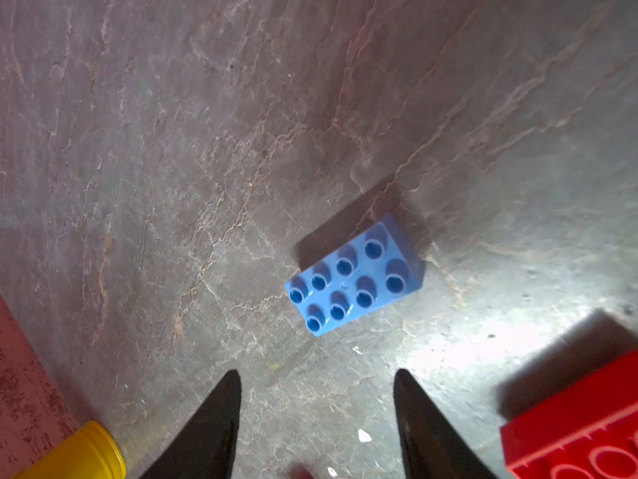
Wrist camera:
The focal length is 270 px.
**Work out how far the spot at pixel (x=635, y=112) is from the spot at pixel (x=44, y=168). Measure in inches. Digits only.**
16.4

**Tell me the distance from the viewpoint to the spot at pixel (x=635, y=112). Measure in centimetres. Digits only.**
8.7

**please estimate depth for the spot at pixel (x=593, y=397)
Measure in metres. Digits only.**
0.103

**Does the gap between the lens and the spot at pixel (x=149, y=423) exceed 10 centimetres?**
yes

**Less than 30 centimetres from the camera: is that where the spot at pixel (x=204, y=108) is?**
yes

